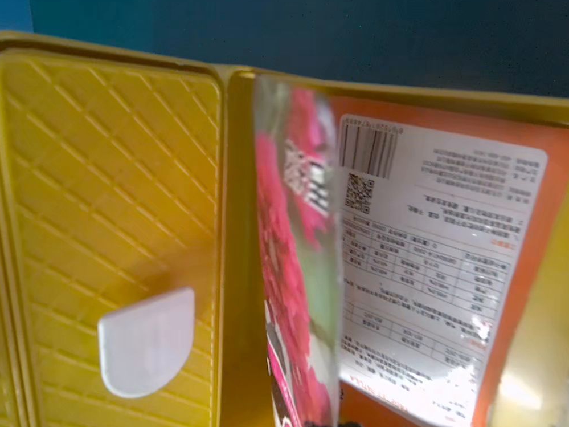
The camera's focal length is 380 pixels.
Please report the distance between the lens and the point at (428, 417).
It's about 18.2 cm away.
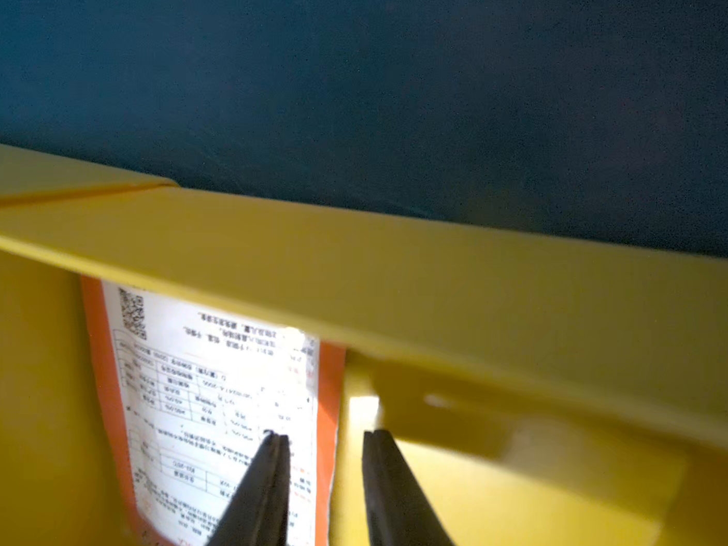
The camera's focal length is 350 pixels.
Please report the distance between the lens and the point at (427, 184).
It's about 8.9 cm away.
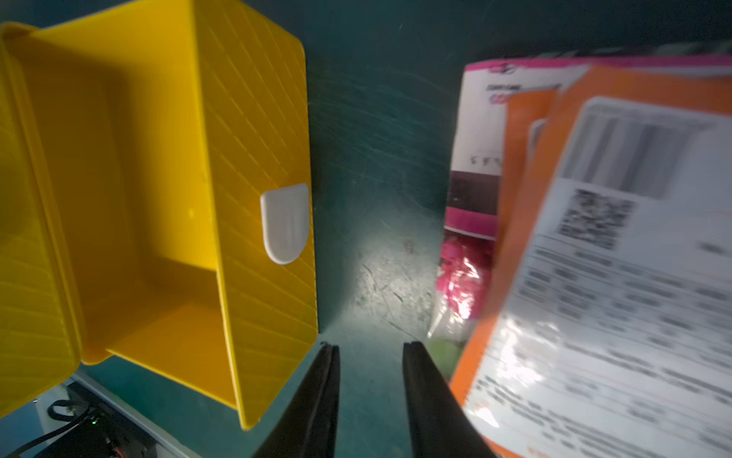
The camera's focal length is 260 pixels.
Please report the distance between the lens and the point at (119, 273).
It's about 21.9 cm away.
